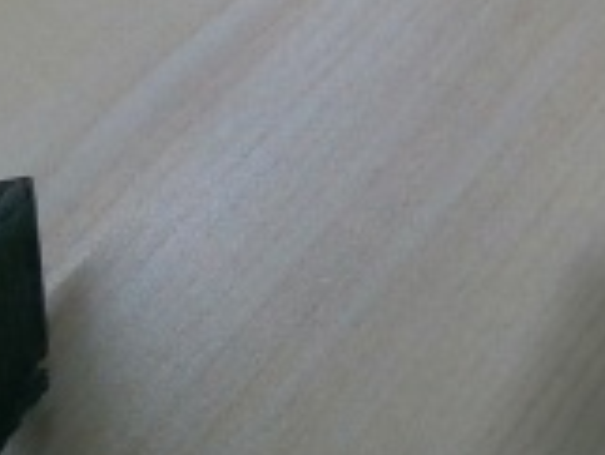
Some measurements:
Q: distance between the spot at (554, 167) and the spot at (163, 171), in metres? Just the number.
0.054
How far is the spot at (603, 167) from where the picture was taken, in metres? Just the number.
0.114
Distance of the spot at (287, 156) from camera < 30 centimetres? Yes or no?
yes
